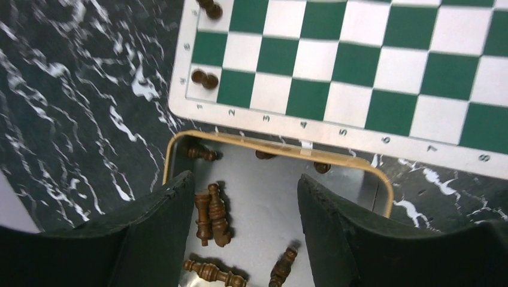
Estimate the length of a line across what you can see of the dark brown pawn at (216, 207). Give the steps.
True size ≈ 6.3 cm
Opposite edges: (211, 184), (224, 245)
Size in pixels = √((224 - 211)² + (245 - 184)²) = 62 px
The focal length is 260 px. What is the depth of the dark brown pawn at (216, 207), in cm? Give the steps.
Distance from the camera = focal length × true size / size in pixels = 260 × 6.3 / 62 = 26.4 cm
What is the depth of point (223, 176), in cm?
27.0
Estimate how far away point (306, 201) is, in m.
0.122
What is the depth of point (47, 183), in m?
0.348
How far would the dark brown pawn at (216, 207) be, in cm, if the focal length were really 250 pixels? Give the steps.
Distance from the camera = focal length × true size / size in pixels = 250 × 6.3 / 62 = 25.4 cm
